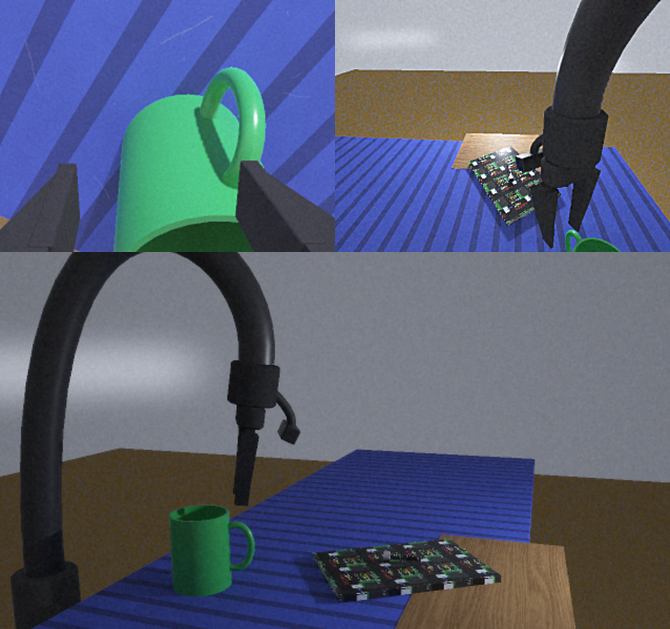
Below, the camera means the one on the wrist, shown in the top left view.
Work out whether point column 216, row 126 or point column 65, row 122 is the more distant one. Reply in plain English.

Point column 65, row 122.

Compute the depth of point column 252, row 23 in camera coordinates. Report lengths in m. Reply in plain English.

It's roughly 0.207 m from the lens.

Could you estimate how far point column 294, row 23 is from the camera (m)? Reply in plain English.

I'd say 0.210 m.

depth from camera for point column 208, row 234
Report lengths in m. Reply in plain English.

Its depth is about 0.228 m.

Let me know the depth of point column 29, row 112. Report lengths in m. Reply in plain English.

It's 0.222 m away.

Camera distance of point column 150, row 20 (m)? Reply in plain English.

About 0.201 m.

